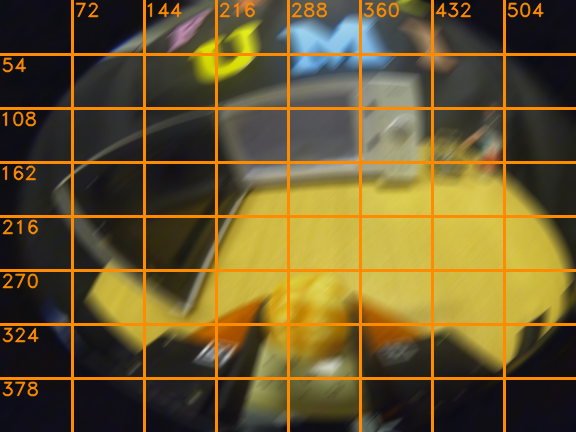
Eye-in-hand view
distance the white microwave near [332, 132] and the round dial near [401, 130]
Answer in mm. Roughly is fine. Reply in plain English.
Going straight from the white microwave near [332, 132] to the round dial near [401, 130] covers 131 millimeters.

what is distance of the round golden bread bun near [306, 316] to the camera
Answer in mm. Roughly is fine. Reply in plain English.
The depth at the round golden bread bun near [306, 316] is 99 millimeters.

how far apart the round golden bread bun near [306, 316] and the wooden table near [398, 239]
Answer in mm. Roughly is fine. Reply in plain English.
The segment joining the round golden bread bun near [306, 316] and the wooden table near [398, 239] has a length of 208 millimeters.

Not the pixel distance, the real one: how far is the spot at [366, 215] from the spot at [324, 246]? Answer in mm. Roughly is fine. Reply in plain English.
The actual distance between the spot at [366, 215] and the spot at [324, 246] is close to 96 millimeters.

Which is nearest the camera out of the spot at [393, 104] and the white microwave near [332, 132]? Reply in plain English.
Looking at the spot at [393, 104] and the white microwave near [332, 132], the camera sits closer to the spot at [393, 104].

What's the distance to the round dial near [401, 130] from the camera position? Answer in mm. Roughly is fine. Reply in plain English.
The depth at the round dial near [401, 130] is 252 millimeters.

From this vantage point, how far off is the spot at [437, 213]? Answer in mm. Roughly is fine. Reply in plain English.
From the viewpoint of this photo, the spot at [437, 213] is 258 millimeters away.

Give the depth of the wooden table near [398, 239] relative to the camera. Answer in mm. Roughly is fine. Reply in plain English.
Relative to the camera, the wooden table near [398, 239] sits at a depth of 244 millimeters.

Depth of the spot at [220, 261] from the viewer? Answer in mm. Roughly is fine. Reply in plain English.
The estimated depth of the spot at [220, 261] from the camera is 309 millimeters.

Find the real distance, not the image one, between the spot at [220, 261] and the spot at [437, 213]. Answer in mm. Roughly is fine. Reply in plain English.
The estimated distance from the spot at [437, 213] to the spot at [220, 261] is 377 millimeters.

